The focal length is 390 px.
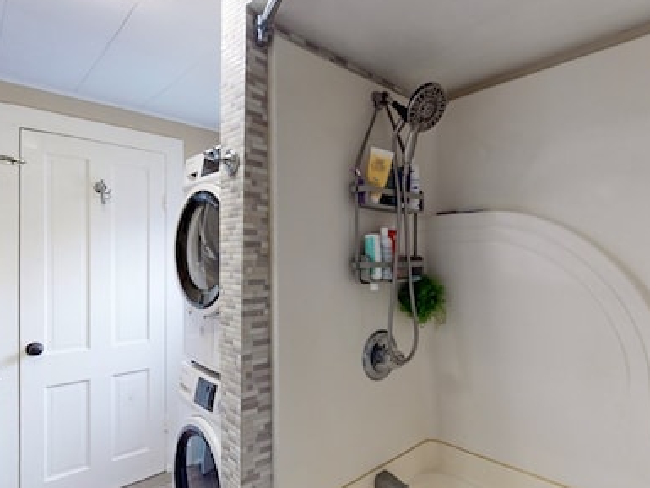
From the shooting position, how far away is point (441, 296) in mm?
1589

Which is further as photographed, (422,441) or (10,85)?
(10,85)

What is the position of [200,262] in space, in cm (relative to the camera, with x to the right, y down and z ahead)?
(-51, 9, 175)

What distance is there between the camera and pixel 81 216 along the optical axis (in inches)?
103

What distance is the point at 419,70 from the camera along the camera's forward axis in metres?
1.52

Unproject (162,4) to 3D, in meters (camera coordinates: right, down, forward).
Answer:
(-0.60, -0.91, 1.66)

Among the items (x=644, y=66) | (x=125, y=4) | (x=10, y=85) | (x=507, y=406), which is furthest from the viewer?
(x=10, y=85)

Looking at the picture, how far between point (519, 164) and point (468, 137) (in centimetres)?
26

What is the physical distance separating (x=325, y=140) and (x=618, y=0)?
0.96 meters

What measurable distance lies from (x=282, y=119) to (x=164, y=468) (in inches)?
103

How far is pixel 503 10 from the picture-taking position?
117 cm

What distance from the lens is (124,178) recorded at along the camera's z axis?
2.75 meters

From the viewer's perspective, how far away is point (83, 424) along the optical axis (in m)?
2.54

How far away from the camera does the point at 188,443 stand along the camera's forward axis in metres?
1.65

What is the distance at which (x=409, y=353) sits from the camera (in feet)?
5.08

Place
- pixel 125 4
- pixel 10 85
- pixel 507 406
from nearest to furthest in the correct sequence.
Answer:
pixel 507 406, pixel 125 4, pixel 10 85

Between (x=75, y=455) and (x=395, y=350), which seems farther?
(x=75, y=455)

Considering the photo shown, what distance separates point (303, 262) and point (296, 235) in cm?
9

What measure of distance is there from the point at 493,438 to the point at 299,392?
842 millimetres

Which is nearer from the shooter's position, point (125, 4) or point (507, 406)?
point (507, 406)

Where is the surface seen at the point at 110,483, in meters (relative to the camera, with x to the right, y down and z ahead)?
(-1.31, 1.51, 2.58)

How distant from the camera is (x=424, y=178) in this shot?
5.61ft

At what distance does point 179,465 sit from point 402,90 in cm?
181
